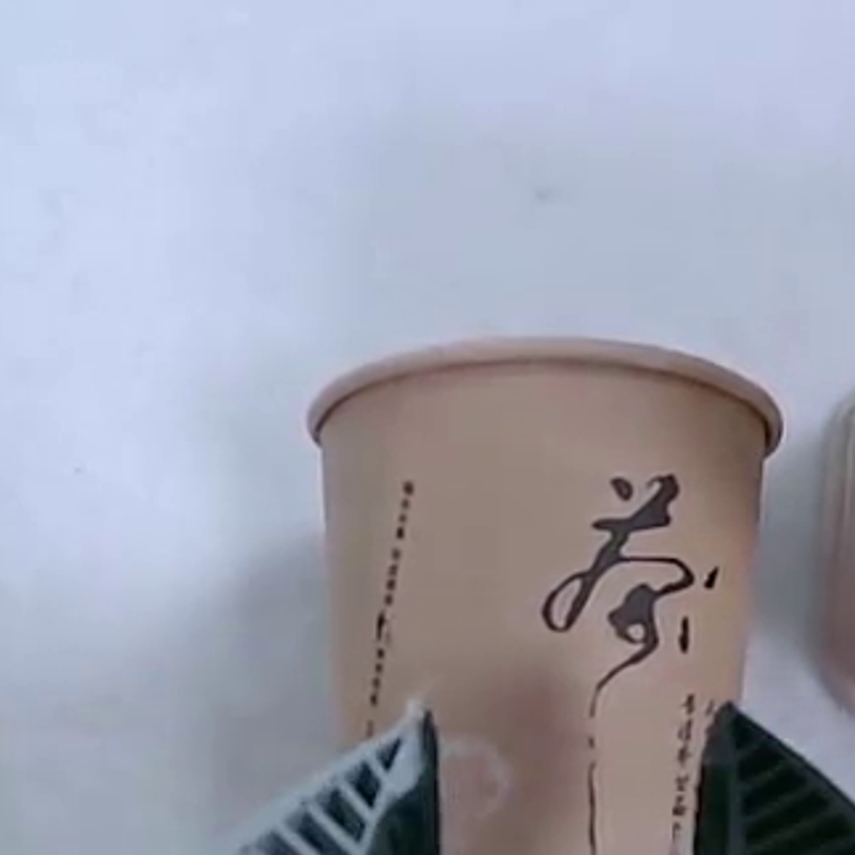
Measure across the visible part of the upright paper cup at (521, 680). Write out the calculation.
Actual size ≈ 5.2 cm
Endpoints: (334, 680), (742, 680)
Size in the image = 742 - 334 = 408 px
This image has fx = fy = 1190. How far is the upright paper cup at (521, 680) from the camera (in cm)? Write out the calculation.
Distance from the camera = focal length · actual size / size in the image = 1190 · 5.2 / 408 = 15.2 cm
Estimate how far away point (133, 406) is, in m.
0.241
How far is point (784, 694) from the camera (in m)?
0.214
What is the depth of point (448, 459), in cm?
14.7
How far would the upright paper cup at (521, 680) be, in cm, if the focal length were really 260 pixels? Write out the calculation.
Distance from the camera = focal length · actual size / size in the image = 260 · 5.2 / 408 = 3.3 cm
